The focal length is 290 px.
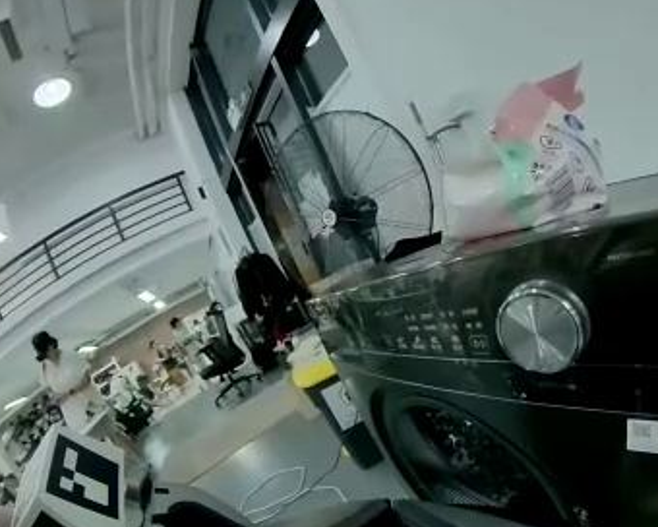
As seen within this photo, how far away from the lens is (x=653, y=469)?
0.094 metres

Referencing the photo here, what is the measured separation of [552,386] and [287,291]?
3.291 meters

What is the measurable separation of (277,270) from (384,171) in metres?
2.328

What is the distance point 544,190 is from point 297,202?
8.766ft

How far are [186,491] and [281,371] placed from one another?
3334 millimetres

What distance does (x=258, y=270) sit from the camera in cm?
337.2

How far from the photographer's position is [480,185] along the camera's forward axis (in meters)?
0.225

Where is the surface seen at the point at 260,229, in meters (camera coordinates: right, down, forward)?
(-0.845, -0.428, 3.785)

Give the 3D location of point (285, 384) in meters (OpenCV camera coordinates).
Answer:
(-0.477, 1.191, 2.807)

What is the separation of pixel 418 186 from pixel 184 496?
1164mm

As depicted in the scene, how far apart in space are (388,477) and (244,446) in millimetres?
1367

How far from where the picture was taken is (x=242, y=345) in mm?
3717

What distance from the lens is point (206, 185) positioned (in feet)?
14.141

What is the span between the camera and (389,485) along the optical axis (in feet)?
3.036

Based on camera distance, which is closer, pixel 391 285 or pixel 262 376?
pixel 391 285

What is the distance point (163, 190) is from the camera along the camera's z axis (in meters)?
4.822

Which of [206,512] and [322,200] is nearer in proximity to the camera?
[206,512]

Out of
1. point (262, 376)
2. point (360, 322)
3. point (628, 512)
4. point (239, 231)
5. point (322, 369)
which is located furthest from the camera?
point (239, 231)

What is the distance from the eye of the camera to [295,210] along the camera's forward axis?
2.859m

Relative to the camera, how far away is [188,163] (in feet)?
15.120

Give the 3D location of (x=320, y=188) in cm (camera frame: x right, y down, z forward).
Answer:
(-7.4, -57.8, 237.1)

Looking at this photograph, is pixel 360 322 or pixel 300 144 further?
pixel 300 144

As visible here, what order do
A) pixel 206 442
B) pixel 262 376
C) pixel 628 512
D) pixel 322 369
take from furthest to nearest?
pixel 262 376 → pixel 206 442 → pixel 322 369 → pixel 628 512
